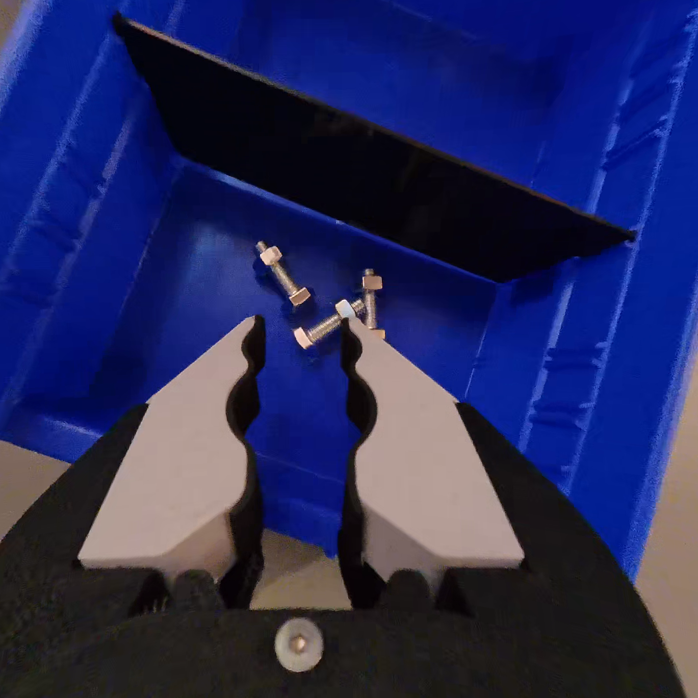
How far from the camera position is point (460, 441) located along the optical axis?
0.086 metres

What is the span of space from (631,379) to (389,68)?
0.673ft

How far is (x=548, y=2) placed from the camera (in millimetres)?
228

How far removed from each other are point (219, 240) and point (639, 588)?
291mm

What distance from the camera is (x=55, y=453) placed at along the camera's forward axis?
140mm

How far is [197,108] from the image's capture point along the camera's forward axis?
16.3cm

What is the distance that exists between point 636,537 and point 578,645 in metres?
0.089

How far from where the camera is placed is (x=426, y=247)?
0.718 ft

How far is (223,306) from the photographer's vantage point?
8.16 inches

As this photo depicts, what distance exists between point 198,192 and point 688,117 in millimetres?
206

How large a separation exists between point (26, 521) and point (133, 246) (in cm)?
16.0

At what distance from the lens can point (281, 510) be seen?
0.155 meters

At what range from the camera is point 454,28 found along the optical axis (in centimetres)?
24.9

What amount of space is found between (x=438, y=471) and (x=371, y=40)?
25.4 cm

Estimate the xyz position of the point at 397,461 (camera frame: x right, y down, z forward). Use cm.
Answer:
(0.9, 2.2, 8.0)

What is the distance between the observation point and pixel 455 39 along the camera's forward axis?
0.821 feet

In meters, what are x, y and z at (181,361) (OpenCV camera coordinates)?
(-0.086, 0.007, 0.200)

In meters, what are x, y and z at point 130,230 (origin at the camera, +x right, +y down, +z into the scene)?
(-0.103, -0.055, 0.182)
